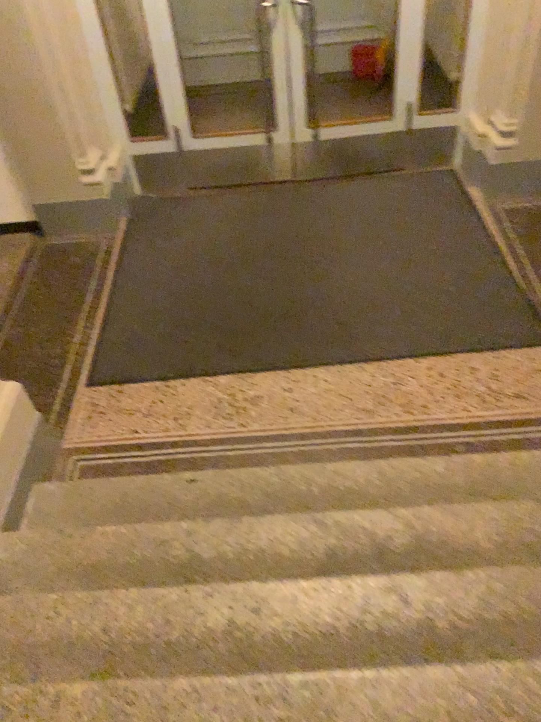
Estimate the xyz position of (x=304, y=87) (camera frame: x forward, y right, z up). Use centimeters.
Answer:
(428, 25, 190)

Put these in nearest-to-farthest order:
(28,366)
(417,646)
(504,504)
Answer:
(417,646) < (504,504) < (28,366)

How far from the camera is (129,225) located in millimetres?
4480

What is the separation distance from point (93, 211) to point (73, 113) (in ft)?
2.28

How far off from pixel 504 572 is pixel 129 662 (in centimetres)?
120

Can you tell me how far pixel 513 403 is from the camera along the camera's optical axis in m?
2.90

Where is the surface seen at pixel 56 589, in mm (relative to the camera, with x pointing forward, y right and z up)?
(2037, -724, -802)

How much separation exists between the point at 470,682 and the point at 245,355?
81.8 inches

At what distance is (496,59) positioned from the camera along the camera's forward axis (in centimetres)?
395

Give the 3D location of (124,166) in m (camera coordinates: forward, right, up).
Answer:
(4.29, -1.04, 1.34)

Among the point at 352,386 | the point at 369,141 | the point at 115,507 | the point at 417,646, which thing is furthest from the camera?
the point at 369,141

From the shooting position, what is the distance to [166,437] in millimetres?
2961

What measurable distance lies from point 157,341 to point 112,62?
6.57 feet

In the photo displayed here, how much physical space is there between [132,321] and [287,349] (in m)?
1.00

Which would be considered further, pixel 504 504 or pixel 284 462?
pixel 284 462

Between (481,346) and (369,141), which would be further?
(369,141)

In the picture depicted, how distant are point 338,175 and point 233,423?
249cm

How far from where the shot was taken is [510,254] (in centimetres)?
377

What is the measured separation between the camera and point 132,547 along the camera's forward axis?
223cm

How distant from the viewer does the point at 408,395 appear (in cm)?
301

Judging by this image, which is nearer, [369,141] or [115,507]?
[115,507]

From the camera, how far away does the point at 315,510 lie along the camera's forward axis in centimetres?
237

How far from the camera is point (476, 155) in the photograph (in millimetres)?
4277
